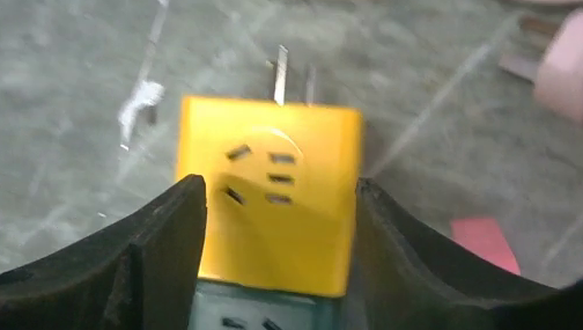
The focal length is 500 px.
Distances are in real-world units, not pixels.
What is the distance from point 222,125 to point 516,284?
4.19 inches

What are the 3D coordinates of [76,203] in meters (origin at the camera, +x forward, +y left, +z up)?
(0.246, 0.104, -0.018)

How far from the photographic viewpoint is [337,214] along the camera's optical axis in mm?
160

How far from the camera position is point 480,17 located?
0.637 ft

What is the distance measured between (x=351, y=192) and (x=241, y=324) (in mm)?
58

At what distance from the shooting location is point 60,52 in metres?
0.232

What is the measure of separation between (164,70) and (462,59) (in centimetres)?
12.8

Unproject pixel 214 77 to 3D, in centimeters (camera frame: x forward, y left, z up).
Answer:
(22.0, 3.4, 3.9)

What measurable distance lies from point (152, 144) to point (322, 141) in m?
0.106

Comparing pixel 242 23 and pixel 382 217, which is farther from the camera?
pixel 242 23

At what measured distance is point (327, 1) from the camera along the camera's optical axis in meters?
0.204

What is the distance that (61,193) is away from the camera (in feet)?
0.808

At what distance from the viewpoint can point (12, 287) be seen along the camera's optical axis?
6.9cm

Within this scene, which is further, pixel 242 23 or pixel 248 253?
pixel 242 23

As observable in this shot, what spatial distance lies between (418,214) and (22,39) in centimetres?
19.9

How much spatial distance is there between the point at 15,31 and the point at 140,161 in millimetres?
86

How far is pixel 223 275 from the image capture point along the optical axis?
17.1 centimetres

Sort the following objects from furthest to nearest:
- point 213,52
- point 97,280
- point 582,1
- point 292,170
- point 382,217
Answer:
point 213,52
point 582,1
point 292,170
point 382,217
point 97,280

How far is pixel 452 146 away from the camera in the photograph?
206 mm

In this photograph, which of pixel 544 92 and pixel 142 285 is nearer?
pixel 142 285

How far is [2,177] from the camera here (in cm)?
25.1

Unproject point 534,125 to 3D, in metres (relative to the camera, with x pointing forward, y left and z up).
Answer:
(0.199, -0.098, 0.016)

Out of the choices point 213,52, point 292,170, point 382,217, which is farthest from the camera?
point 213,52
